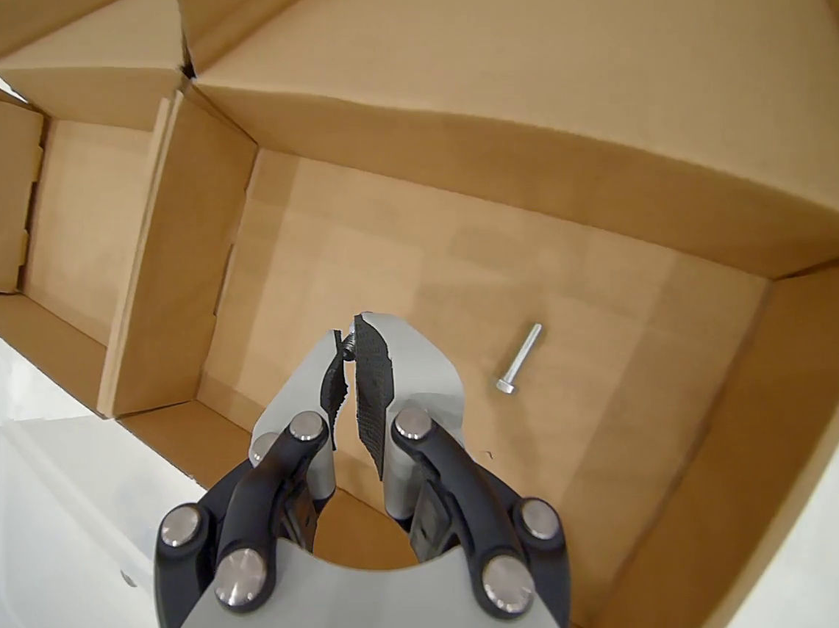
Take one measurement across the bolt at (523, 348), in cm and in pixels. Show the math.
Actual span ≈ 4.0 cm
Edge pixels: (502, 392), (536, 323)
Apparent span = √((536 - 502)² + (392 - 323)²) = 77 px
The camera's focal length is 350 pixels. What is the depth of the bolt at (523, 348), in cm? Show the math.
Depth = focal length × actual span / apparent span = 350 × 4.0 / 77 = 18.2 cm
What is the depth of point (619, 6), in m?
0.157
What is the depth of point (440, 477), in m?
0.076
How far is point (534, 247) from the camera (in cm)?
18.7
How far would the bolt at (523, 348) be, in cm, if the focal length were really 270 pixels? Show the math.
Depth = focal length × actual span / apparent span = 270 × 4.0 / 77 = 14.0 cm
